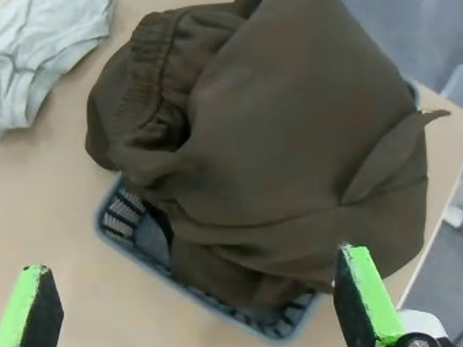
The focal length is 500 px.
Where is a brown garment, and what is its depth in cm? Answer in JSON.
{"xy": [253, 116], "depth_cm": 35.5}
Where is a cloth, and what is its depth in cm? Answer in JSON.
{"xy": [51, 18], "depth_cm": 65.4}
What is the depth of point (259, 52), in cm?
37.2
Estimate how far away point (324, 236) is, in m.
0.380
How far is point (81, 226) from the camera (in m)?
0.584
